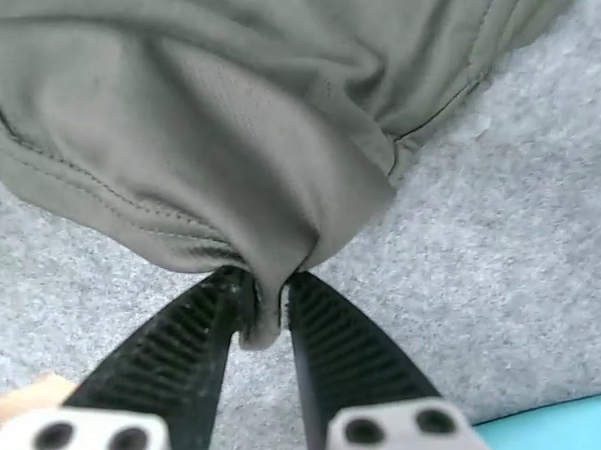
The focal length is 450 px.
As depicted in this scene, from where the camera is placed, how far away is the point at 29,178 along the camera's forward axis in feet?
0.54

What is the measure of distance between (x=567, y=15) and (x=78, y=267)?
213 mm

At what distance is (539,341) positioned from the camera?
220 millimetres

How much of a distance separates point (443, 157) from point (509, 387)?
0.421 ft

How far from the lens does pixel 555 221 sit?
19.1 cm

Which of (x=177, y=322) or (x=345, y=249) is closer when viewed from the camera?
(x=177, y=322)

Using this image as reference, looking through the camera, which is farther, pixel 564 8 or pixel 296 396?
pixel 296 396

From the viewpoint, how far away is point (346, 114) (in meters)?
0.16

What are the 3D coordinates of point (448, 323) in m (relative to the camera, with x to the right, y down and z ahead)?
(0.069, 0.046, 0.215)

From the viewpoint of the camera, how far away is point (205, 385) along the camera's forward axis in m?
0.09

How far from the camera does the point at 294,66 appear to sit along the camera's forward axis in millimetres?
156

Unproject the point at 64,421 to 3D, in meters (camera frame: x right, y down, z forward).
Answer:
(-0.038, 0.032, 0.074)

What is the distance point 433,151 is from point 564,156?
0.05m

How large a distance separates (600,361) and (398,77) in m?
0.17

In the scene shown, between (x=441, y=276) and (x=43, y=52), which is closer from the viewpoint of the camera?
(x=43, y=52)

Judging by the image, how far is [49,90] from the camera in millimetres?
149

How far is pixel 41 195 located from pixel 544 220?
0.651 ft

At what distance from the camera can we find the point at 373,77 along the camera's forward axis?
15.8 centimetres

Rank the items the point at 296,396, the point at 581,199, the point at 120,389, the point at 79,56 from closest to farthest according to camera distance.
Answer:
1. the point at 120,389
2. the point at 79,56
3. the point at 581,199
4. the point at 296,396

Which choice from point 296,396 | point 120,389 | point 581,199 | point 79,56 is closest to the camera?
point 120,389

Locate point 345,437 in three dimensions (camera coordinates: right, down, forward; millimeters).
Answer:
(7, 34, 75)

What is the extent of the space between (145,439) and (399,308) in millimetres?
155

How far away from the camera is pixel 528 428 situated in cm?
23.1
